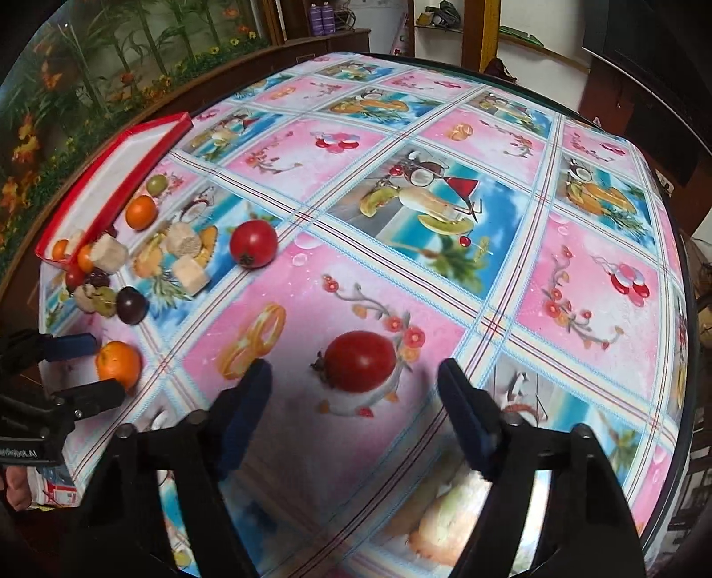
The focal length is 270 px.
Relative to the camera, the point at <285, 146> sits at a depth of 248 millimeters.
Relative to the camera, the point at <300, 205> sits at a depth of 198 millimeters.
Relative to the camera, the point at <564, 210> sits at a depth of 177 millimeters.
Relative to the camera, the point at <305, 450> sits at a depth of 116 millimeters.
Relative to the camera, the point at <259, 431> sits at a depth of 121 millimeters.
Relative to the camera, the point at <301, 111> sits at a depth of 297 millimeters.
